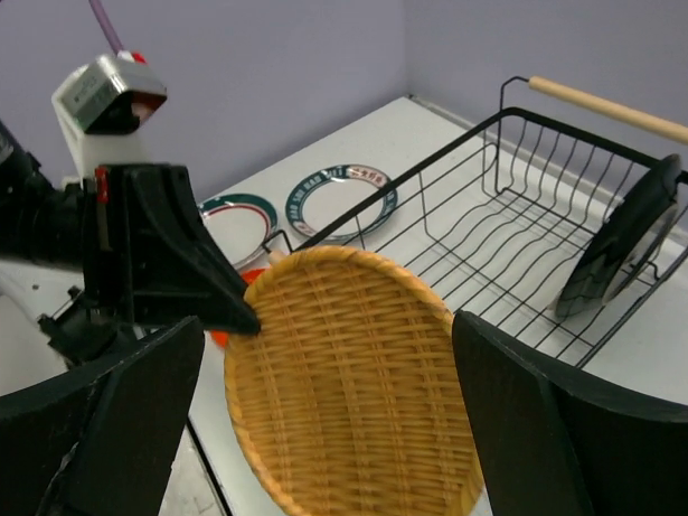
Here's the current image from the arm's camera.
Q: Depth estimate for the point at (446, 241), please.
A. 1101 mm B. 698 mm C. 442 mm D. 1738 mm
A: B
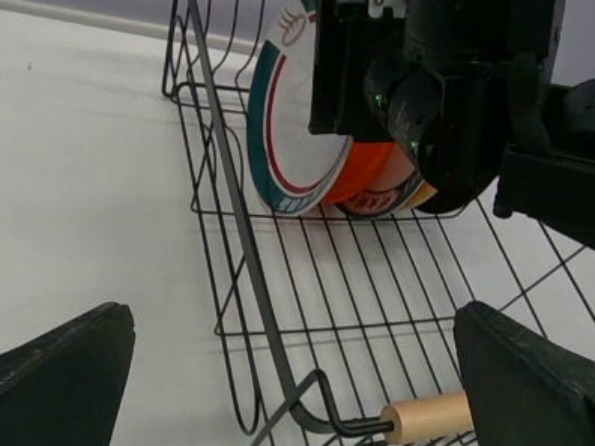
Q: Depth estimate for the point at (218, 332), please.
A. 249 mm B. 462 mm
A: B
